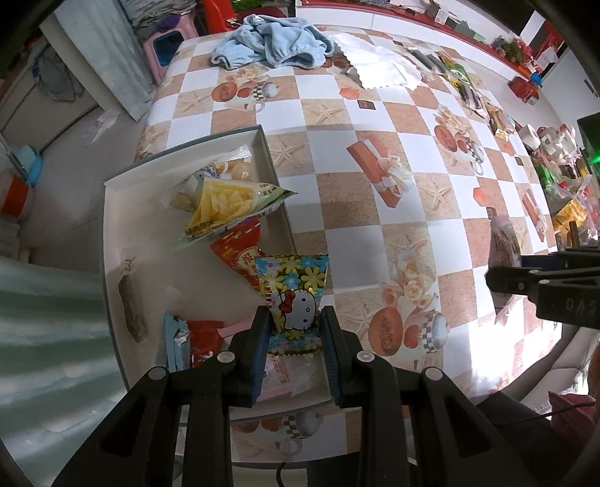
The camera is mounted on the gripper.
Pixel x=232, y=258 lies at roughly 0.187 m from the camera.
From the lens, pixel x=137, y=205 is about 0.221 m away.
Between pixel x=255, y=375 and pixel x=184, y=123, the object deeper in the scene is pixel x=184, y=123.
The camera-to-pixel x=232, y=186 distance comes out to 0.173 m.
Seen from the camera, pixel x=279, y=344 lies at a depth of 0.114 m.
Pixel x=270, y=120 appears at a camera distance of 0.255 m.
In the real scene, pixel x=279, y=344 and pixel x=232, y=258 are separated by 0.095 m, point to point.
